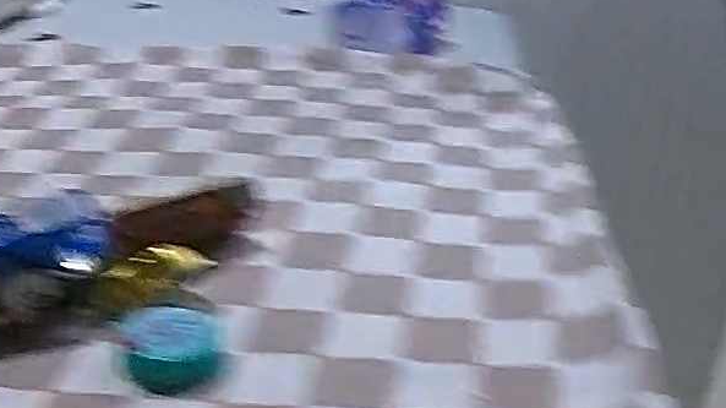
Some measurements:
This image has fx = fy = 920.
Reading the photo right to left like a line of Arabic text, do you come to the teal roll after or before the photo's centre?

After.

For a person standing opposite the camera and facing it, which side of the teal roll is the blue wrapper at column 1, row 259 on from their point of view, right or left?

Right.

Scanning upward from the bottom edge of the image, which of the brown bar or the gold wrapper at column 154, row 273 do you hit first?

The gold wrapper.

Suppose the brown bar is dragged straight away from the blue wrapper at column 1, row 259. Which way does it move in the camera's view, left or right?

Right.

In the picture, is moving to the brown bar from the centre a move towards or away from the right edge?

Away from.

